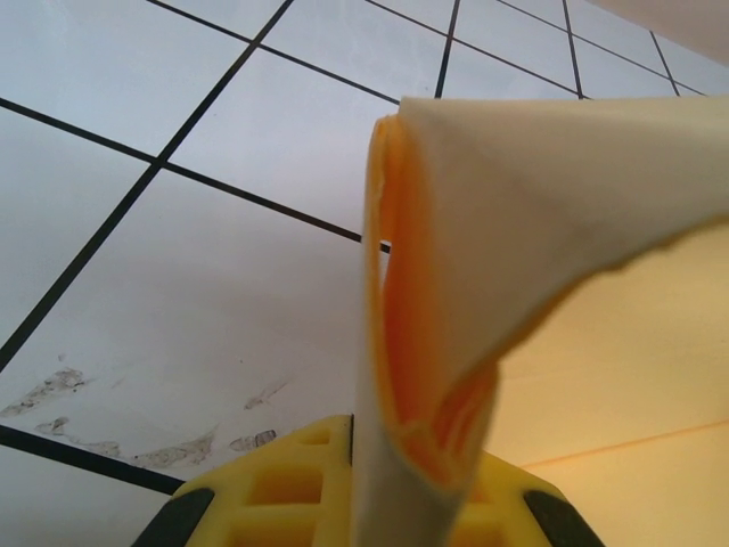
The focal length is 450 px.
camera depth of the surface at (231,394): 13 cm.
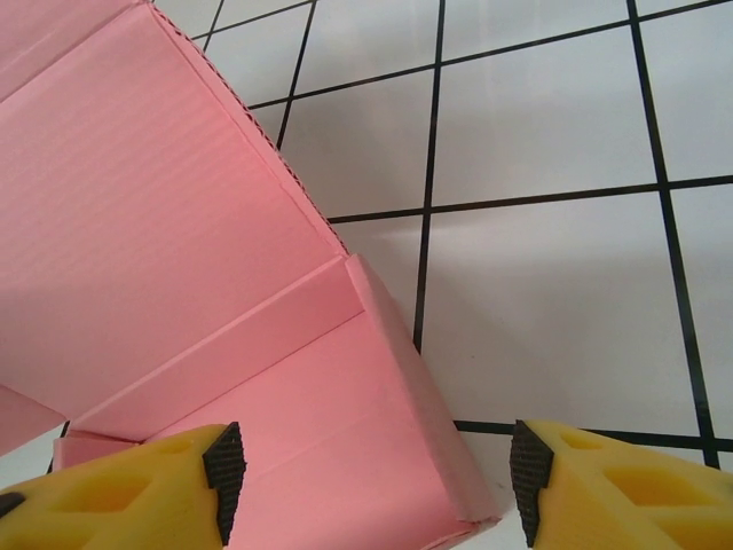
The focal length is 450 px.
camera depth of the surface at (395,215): 23 cm.
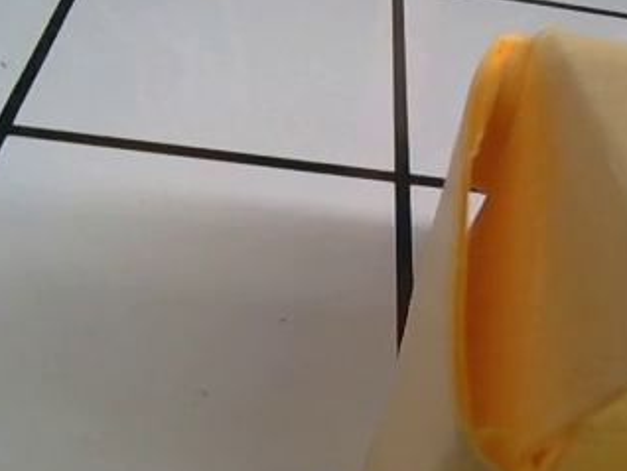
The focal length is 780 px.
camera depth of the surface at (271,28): 24 cm.
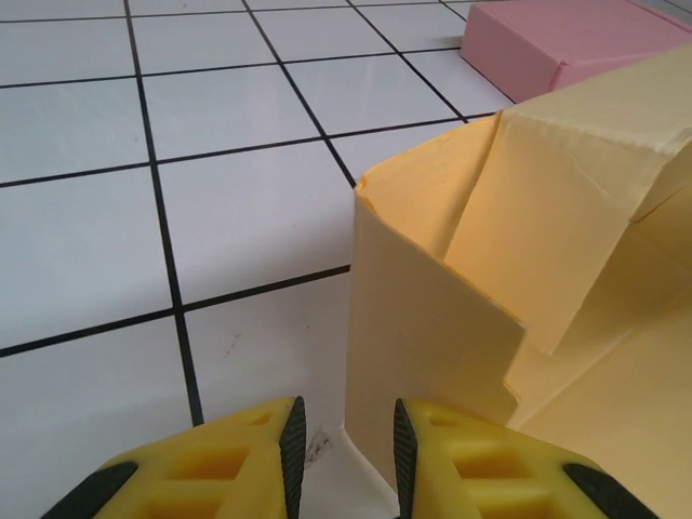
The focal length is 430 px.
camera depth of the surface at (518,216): 10 cm.
